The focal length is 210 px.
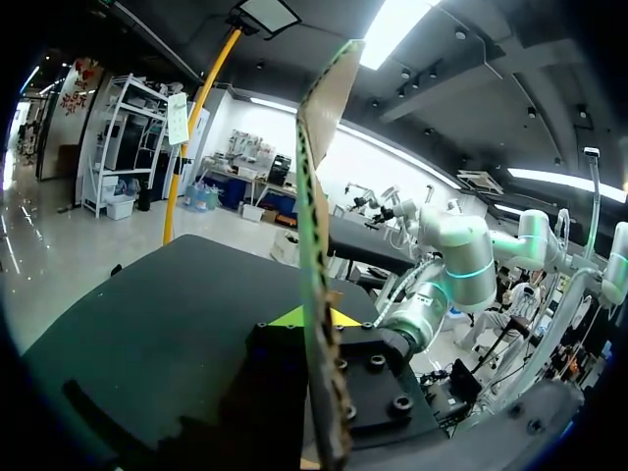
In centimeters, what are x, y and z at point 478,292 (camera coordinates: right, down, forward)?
(31.3, 12.1, 29.4)

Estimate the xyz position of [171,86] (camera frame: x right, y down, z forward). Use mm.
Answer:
(-2414, -2401, 2188)

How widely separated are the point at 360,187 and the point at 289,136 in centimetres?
196.6

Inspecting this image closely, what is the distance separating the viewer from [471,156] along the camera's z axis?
12.794 feet

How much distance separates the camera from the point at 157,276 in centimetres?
36.6

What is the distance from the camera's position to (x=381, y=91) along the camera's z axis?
335.6 cm

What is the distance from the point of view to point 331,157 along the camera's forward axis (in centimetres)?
439.8

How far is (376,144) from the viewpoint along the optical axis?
439.5 centimetres

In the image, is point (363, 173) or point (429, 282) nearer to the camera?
point (429, 282)

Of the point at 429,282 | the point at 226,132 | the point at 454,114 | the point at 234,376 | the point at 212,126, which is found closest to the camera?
the point at 234,376

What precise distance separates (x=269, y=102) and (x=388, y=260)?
4.368 metres

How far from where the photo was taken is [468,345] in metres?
1.665

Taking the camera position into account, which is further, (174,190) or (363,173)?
(363,173)

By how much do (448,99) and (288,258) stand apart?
11.770 ft

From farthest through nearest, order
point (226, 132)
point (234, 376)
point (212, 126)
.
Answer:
point (226, 132) → point (212, 126) → point (234, 376)

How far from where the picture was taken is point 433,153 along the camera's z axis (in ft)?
13.988

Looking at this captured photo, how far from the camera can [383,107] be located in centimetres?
377.0

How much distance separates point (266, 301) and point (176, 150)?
376.3 centimetres

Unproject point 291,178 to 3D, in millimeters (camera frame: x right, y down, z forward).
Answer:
(-512, -1129, 4374)

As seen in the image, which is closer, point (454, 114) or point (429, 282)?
point (429, 282)

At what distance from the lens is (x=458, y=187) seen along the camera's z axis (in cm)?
468.3

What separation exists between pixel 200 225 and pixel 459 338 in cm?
389.9

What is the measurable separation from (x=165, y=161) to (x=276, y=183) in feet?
7.627
